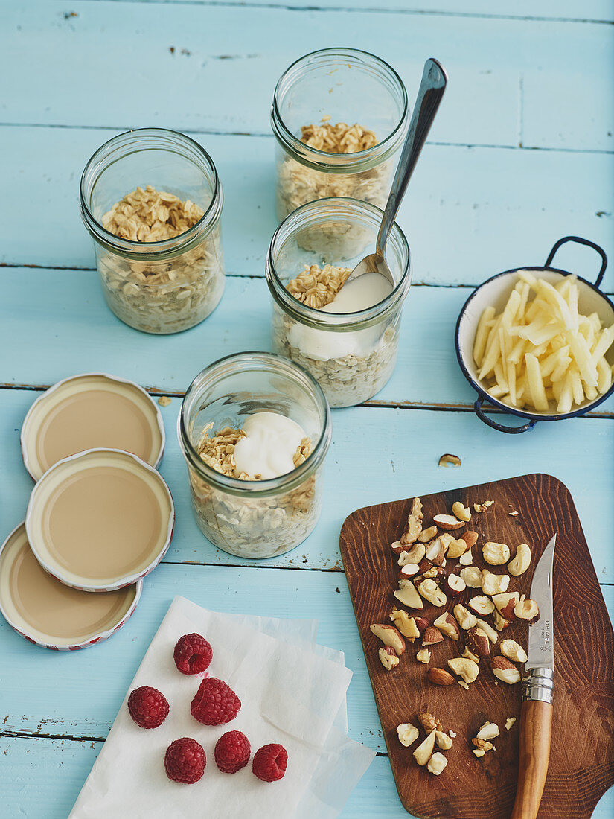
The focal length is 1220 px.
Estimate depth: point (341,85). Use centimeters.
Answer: around 80.9 centimeters
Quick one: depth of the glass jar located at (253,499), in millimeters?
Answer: around 666 millimeters
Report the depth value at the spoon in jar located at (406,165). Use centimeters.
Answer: around 67.2 centimeters
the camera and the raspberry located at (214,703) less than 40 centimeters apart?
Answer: no
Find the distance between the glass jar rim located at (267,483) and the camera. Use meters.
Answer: around 0.648 meters
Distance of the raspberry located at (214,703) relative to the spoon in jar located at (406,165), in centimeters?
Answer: around 31.2 centimeters
